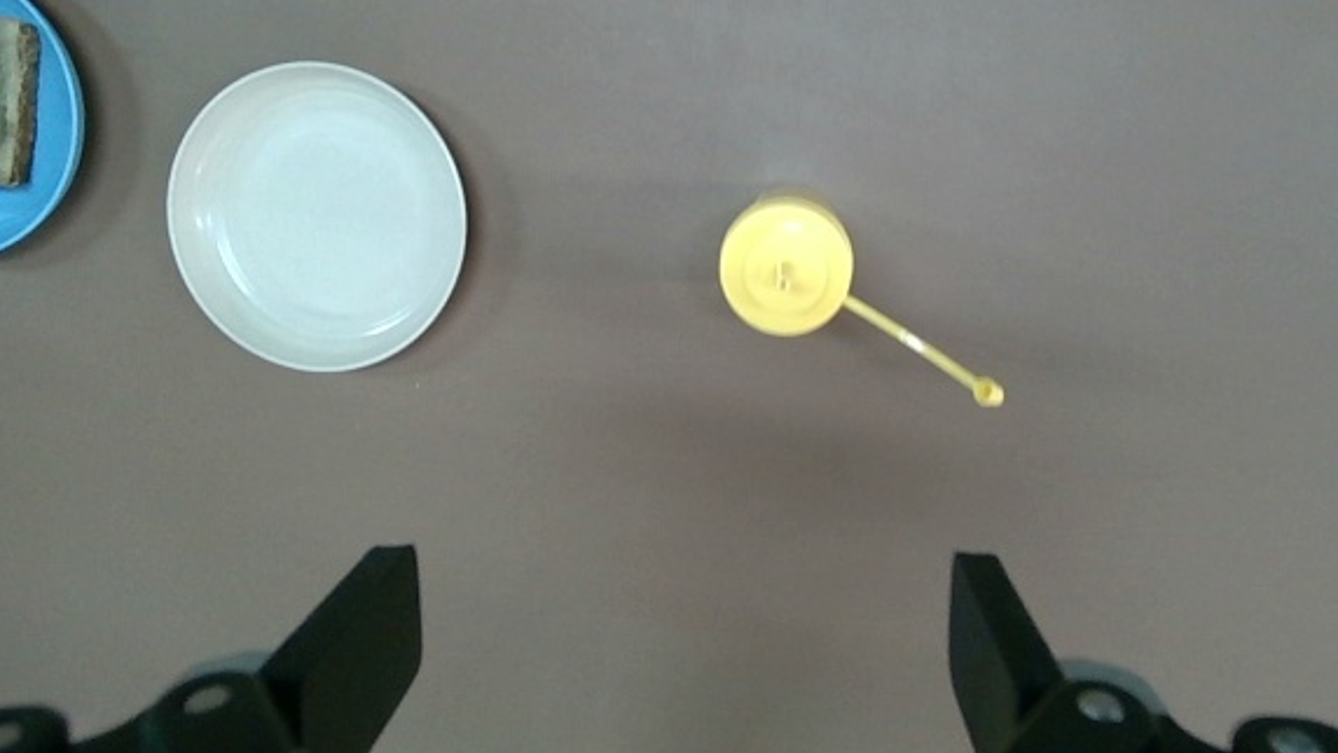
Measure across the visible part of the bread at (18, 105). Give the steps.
Actual span ≈ 10.7 cm
Opposite edges: (18, 22), (18, 185)
Span in pixels = 185 − 22 = 163 px
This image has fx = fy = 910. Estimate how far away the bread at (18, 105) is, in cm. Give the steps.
Distance = focal length × actual span ÷ span in pixels = 910 × 10.7 ÷ 163 = 59.7 cm
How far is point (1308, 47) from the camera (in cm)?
54.7
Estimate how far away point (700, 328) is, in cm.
59.0
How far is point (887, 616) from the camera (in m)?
0.604
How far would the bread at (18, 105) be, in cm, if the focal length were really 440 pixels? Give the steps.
Distance = focal length × actual span ÷ span in pixels = 440 × 10.7 ÷ 163 = 28.9 cm
